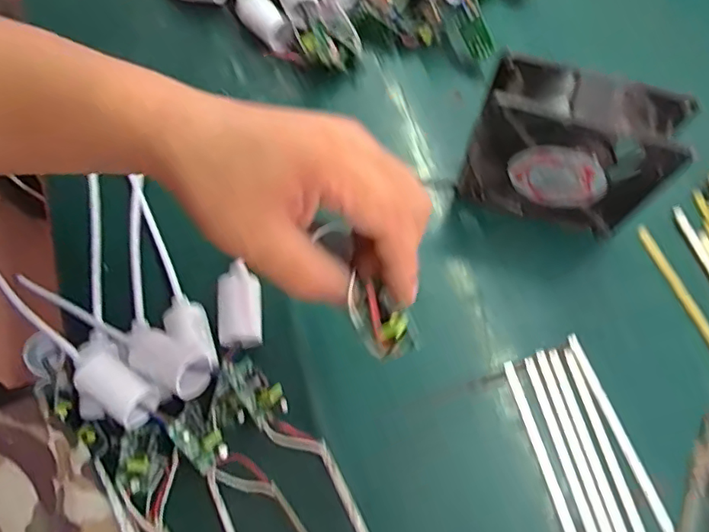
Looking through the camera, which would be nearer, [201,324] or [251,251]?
[251,251]

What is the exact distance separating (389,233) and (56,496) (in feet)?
0.714

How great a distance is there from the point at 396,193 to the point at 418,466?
205 mm

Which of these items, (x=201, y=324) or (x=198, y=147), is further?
(x=201, y=324)

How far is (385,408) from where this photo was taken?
1.242 feet

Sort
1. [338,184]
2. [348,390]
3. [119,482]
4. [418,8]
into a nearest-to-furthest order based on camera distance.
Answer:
[338,184] < [119,482] < [348,390] < [418,8]

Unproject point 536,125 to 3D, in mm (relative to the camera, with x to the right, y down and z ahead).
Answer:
(114, -88, 352)

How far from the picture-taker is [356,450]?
0.369m

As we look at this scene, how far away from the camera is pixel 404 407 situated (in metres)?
0.377

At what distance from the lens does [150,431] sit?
0.344 m

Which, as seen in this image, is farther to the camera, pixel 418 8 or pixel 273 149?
pixel 418 8

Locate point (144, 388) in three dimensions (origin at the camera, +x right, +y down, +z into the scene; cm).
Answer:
(-12.2, 7.1, 32.5)

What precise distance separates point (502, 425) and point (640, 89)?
0.721 ft

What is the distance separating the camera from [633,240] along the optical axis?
1.385 ft

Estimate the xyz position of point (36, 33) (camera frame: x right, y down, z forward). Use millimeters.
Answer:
(-166, -121, 292)

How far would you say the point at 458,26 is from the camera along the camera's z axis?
0.458 meters

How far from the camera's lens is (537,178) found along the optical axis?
0.374 m

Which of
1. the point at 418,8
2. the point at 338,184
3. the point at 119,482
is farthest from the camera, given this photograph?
the point at 418,8

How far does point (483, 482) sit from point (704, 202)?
271 millimetres

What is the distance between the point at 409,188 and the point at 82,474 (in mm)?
253

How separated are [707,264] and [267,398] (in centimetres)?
33.1

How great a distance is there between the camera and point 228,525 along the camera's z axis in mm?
346

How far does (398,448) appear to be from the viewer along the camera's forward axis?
36.6 cm
